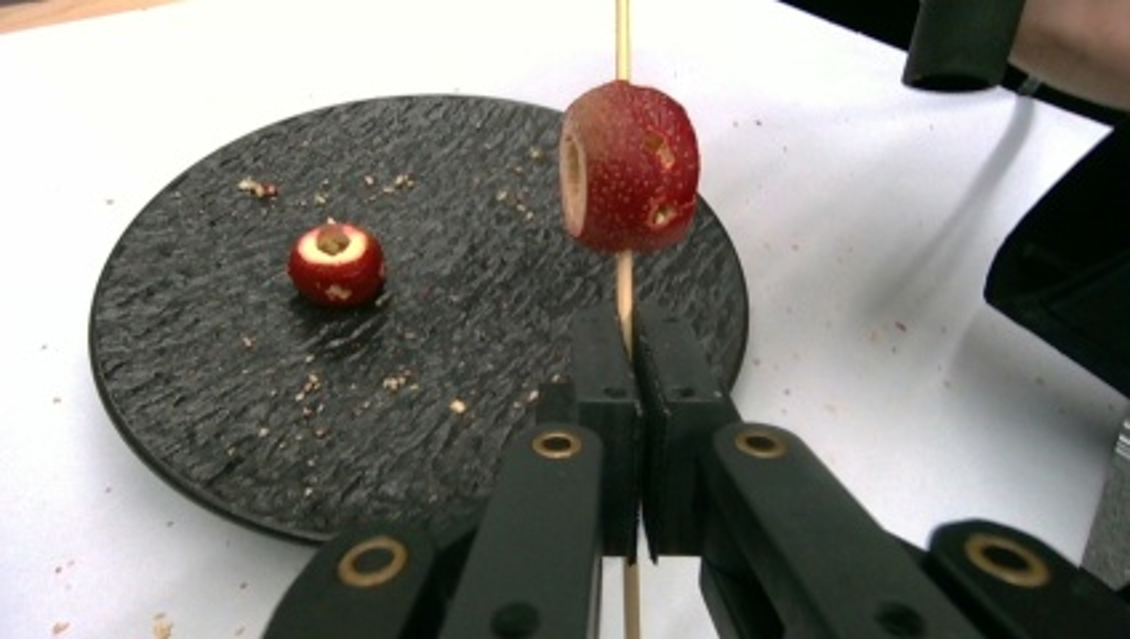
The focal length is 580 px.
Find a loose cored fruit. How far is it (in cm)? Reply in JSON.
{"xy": [334, 264], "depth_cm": 18.3}
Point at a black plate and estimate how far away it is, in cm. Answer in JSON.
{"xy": [201, 387], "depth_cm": 15.9}
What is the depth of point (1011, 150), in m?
0.337
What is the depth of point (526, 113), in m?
0.267
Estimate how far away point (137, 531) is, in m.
0.149
